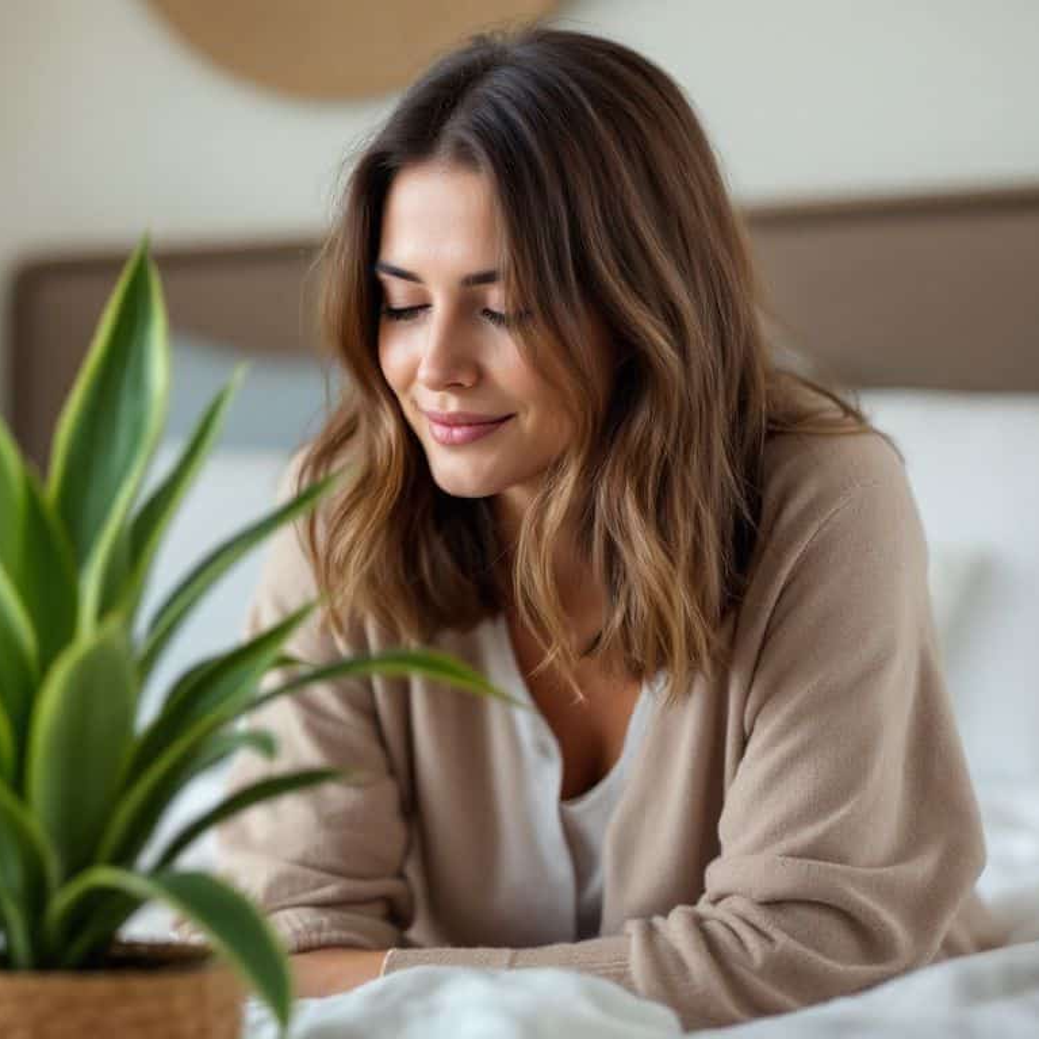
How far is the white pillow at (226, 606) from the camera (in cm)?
236.7
